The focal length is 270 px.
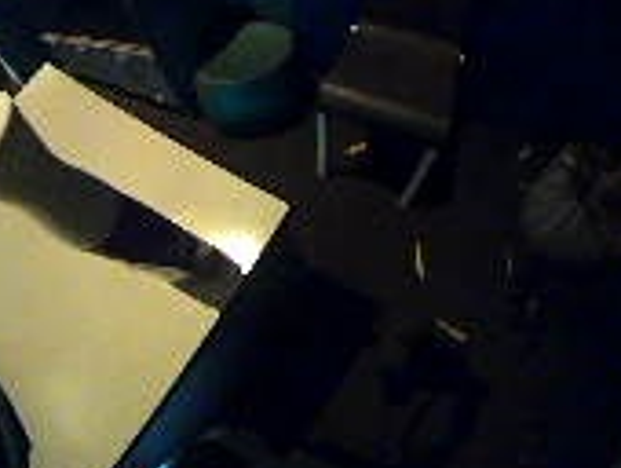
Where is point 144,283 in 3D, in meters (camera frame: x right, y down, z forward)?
(-0.189, 0.066, 0.291)

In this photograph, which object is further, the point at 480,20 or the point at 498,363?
the point at 498,363

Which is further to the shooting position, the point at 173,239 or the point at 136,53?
the point at 136,53

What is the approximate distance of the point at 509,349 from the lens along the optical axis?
101.7 cm

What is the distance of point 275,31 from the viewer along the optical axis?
1.024 meters

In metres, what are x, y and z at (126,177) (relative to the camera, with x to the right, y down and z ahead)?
(-0.259, -0.067, 0.331)

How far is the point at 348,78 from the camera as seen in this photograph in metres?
0.746

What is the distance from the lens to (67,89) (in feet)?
1.309

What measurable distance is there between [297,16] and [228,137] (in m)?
0.677

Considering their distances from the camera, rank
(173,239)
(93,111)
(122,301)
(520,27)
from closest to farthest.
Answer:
(173,239), (122,301), (93,111), (520,27)

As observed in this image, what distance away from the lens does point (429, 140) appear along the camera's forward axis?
0.740m

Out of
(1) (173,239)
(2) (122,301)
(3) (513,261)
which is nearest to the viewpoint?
(1) (173,239)

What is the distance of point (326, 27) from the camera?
1016mm

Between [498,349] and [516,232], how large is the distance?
52.7cm

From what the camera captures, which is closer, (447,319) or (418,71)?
(418,71)

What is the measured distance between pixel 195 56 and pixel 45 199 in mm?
1302

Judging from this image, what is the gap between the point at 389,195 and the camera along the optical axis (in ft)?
3.794

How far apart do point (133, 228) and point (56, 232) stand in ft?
0.170

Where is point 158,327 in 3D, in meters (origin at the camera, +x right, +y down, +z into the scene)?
(-0.161, 0.110, 0.277)

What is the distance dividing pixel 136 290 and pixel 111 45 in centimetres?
136.4

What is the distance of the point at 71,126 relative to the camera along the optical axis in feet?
1.201

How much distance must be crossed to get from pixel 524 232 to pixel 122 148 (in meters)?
1.463

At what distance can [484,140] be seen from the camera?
4.125 feet
